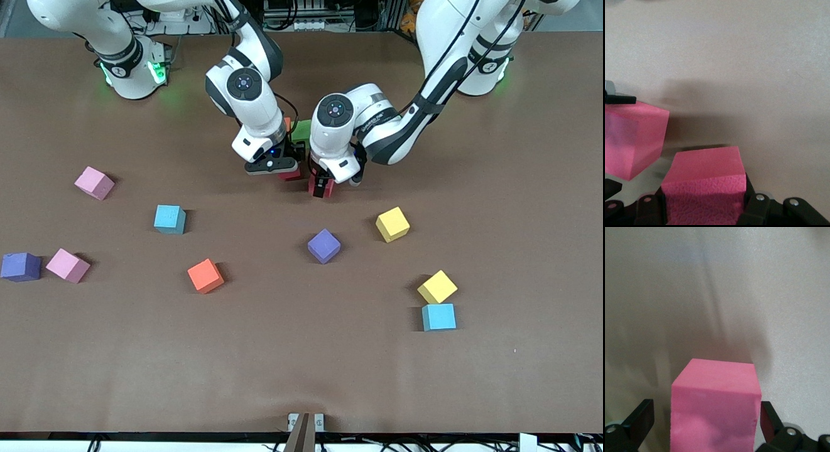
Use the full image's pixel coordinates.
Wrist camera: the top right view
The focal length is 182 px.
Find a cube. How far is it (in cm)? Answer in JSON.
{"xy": [705, 187], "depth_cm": 12.3}
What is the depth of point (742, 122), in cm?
19.9
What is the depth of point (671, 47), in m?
0.201
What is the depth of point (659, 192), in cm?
12.3
